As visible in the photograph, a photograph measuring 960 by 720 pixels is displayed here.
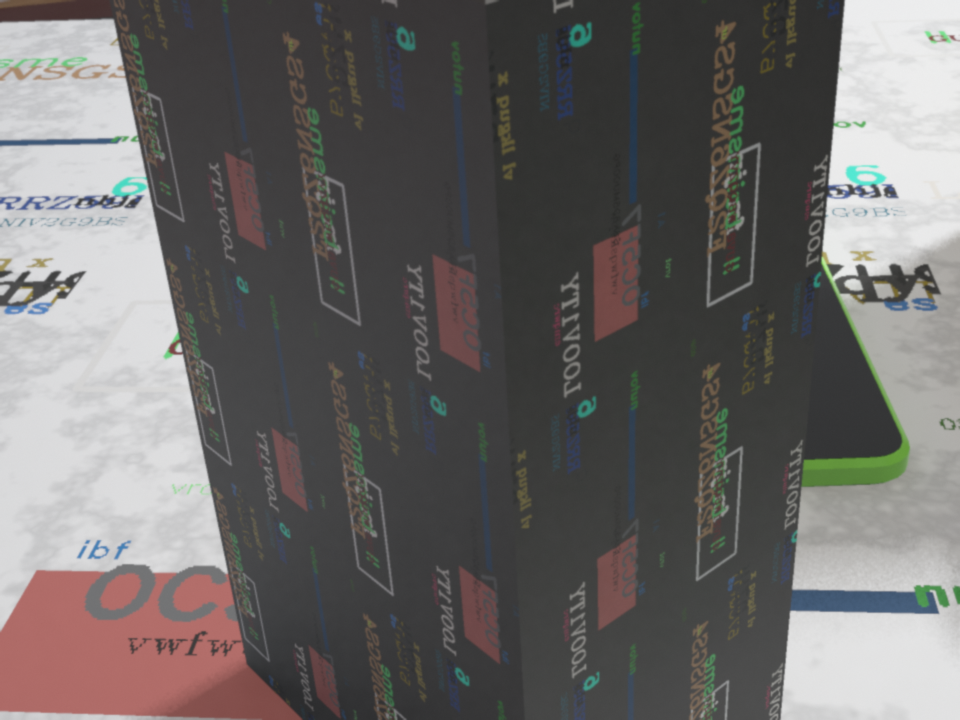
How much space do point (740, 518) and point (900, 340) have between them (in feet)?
0.635

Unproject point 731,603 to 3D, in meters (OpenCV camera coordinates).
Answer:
(0.042, 0.041, 0.218)

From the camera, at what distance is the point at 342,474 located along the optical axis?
20.6 centimetres

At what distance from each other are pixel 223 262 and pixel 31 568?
0.141 meters

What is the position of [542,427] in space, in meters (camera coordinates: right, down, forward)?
(0.008, 0.009, 0.167)

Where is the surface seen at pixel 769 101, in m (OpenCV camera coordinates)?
(0.039, -0.035, 0.173)

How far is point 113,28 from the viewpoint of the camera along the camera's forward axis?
709 millimetres

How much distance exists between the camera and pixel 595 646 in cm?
19.4

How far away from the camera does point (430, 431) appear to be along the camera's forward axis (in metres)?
0.178

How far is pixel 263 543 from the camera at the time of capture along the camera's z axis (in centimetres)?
24.4

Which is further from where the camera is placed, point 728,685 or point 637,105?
point 728,685

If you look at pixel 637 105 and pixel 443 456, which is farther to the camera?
pixel 443 456

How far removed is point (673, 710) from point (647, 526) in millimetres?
44

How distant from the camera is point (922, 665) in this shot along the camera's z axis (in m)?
0.270

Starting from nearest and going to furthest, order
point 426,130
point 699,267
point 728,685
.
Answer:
point 426,130 < point 699,267 < point 728,685

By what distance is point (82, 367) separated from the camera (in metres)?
0.395

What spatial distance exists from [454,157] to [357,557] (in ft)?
0.285

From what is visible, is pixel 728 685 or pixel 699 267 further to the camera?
pixel 728 685

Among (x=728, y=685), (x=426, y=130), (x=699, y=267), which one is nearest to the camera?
(x=426, y=130)

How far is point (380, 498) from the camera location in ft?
0.650

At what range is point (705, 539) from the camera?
20.4 centimetres

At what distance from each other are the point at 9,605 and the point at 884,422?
22.1 cm

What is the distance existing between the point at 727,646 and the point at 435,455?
7.4 centimetres
